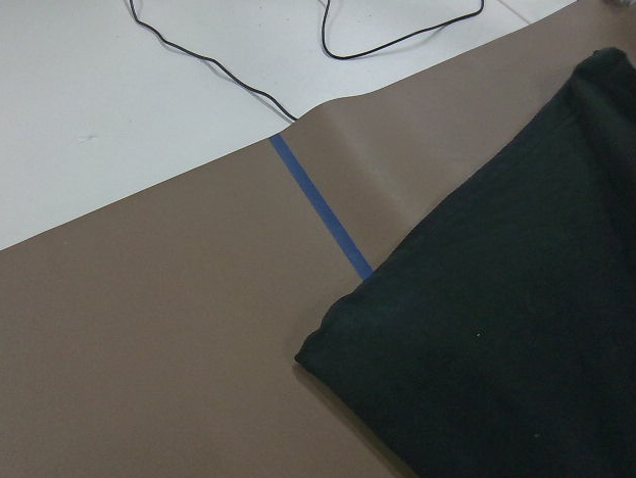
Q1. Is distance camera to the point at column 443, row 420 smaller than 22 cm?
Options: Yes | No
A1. No

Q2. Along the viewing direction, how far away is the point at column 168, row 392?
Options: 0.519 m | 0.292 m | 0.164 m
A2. 0.292 m

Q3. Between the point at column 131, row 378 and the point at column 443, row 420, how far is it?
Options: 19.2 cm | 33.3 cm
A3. 19.2 cm

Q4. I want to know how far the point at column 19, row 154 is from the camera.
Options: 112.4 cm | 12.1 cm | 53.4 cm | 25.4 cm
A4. 53.4 cm

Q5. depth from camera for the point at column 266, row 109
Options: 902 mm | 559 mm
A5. 559 mm

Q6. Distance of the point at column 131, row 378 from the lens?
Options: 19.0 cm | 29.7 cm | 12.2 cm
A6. 29.7 cm

